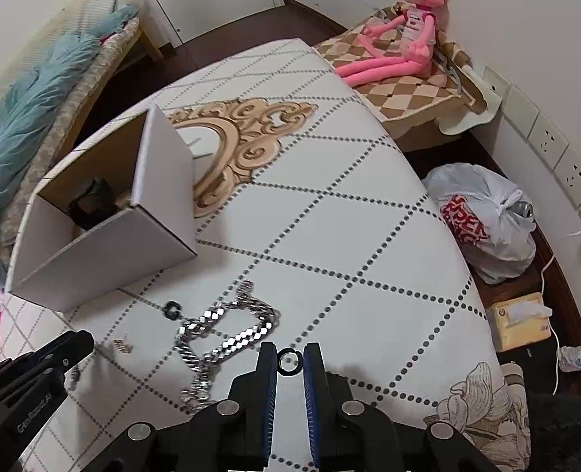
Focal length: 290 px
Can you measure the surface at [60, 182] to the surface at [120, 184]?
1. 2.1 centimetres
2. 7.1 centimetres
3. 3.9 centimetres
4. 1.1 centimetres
2. 7.1 centimetres
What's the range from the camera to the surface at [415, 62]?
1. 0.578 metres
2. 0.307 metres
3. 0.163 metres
1. 0.578 metres
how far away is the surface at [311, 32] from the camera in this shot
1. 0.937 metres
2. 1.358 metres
2. 1.358 metres
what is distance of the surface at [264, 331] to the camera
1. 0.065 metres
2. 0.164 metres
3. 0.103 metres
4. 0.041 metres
2. 0.164 metres
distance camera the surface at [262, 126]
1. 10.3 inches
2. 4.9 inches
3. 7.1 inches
1. 10.3 inches
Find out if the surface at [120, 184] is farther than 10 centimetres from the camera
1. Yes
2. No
1. Yes
